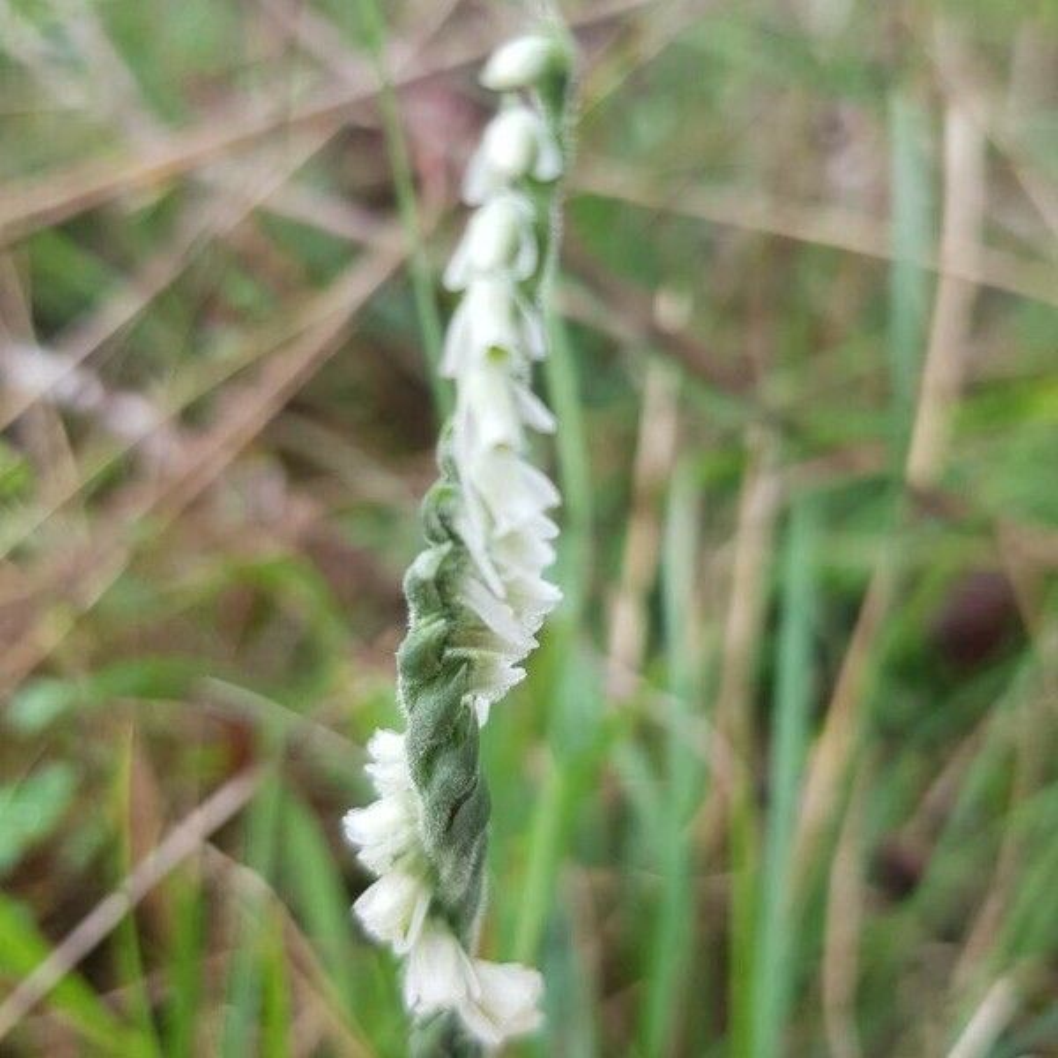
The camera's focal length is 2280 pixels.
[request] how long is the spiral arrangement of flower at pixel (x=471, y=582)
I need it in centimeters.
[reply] Best guess, 6.2 cm.
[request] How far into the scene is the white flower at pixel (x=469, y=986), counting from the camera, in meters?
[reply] 0.151 m, roughly.
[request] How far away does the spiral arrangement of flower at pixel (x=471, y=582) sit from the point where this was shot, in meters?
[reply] It's 0.137 m away.
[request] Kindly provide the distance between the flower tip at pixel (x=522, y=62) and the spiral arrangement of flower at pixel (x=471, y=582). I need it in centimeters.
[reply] ~3.3 cm
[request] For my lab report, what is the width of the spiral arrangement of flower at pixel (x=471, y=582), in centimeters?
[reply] That'd be about 0.9 cm.
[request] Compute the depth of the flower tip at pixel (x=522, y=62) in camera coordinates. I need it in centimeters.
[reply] The depth is 14.3 cm.
